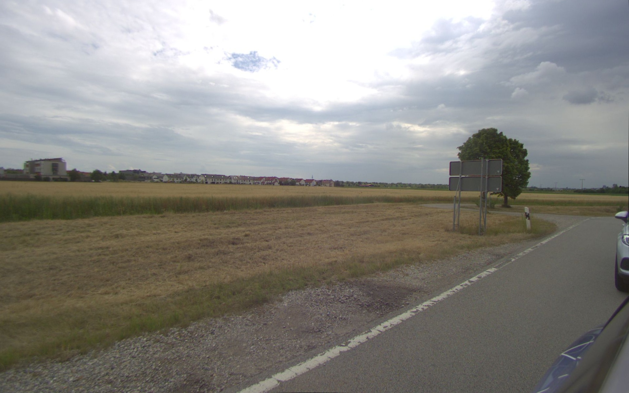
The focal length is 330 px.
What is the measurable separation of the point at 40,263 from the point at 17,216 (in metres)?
8.96

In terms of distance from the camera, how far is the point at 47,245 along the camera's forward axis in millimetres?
8545

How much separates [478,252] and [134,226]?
11.0m

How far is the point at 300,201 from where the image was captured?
2685cm

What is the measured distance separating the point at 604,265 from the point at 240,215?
13468mm

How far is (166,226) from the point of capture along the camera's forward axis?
12030 millimetres

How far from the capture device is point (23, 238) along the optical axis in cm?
888

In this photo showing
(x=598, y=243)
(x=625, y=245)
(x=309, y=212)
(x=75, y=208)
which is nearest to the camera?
(x=625, y=245)

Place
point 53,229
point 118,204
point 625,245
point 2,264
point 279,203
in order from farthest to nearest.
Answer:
point 279,203 > point 118,204 > point 53,229 > point 2,264 > point 625,245

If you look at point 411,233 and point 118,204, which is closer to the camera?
point 411,233

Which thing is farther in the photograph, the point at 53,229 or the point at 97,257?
the point at 53,229

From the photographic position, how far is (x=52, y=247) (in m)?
8.19

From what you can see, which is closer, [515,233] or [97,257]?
[97,257]

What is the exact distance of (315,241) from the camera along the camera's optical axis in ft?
32.2

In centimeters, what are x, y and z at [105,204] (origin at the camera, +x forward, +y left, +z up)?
(1548, 976, -55)

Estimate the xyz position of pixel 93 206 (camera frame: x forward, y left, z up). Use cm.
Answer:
(1551, 1036, -61)

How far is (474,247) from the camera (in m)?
8.72

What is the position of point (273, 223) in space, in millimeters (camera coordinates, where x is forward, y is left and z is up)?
(14360, 1613, -1296)

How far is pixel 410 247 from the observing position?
8.75 meters

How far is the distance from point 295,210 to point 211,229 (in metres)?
9.82

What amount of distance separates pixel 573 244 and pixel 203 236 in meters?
10.9

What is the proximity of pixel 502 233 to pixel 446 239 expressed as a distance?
10.1ft

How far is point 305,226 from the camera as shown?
13.8m
